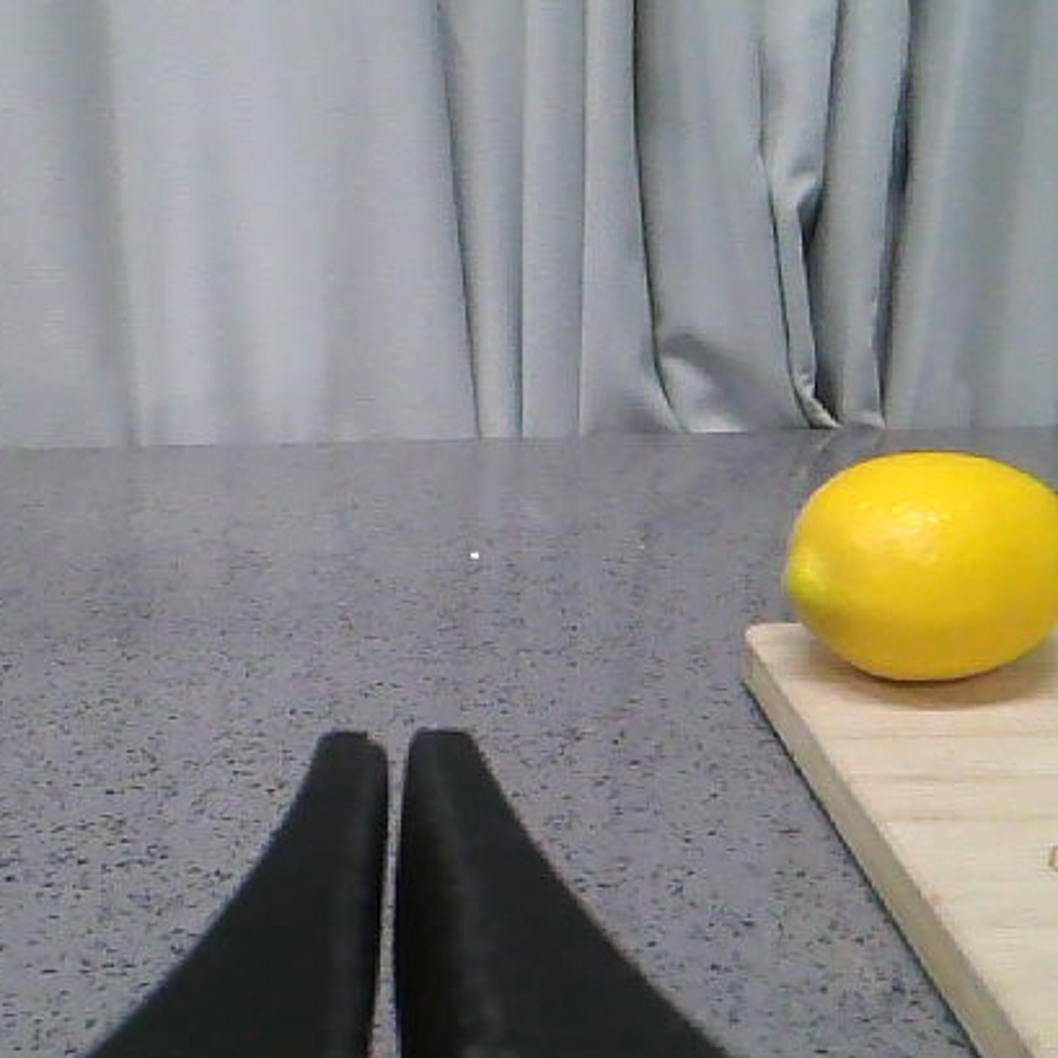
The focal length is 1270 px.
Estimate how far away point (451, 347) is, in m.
0.727
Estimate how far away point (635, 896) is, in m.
0.305
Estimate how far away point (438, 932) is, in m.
0.084
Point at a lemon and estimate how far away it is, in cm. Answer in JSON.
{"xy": [935, 565], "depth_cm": 34.3}
